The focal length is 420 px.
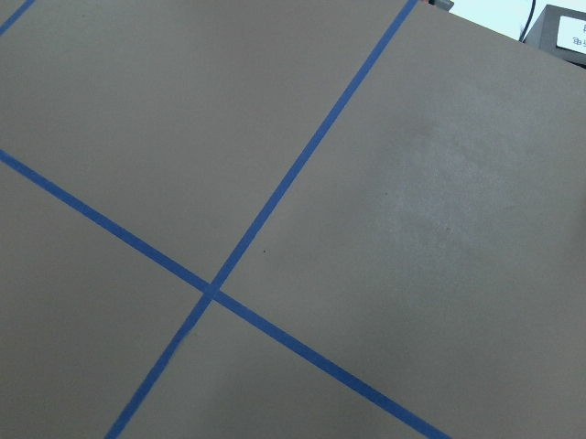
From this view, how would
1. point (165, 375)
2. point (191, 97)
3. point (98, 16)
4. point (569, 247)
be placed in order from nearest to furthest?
point (165, 375) → point (569, 247) → point (191, 97) → point (98, 16)

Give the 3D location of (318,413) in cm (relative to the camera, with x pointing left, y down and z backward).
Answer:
(-2.1, 16.6, -35.8)

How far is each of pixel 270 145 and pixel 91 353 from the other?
26.1 cm

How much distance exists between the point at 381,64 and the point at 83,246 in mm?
368

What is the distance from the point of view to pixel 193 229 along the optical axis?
415 millimetres

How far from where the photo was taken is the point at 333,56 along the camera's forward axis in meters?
0.48

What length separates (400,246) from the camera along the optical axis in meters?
0.40

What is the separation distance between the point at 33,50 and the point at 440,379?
0.56 metres

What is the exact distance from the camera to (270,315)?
0.39 meters

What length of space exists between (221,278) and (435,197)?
0.22 metres

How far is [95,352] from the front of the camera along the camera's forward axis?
0.38m

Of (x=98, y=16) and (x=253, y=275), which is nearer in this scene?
(x=253, y=275)

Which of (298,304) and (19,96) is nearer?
(298,304)

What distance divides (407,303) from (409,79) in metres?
0.24

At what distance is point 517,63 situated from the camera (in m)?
0.47

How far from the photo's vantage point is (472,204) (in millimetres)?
415

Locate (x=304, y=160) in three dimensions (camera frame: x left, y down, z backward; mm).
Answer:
(-12, -59, -436)

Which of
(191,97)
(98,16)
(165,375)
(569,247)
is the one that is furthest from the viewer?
(98,16)

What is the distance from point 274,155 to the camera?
439 mm

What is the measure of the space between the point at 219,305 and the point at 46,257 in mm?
178

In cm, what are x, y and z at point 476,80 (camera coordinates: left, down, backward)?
(-20.1, -15.0, -46.2)

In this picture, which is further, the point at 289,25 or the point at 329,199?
the point at 289,25

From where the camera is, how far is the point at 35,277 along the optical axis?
1.324ft
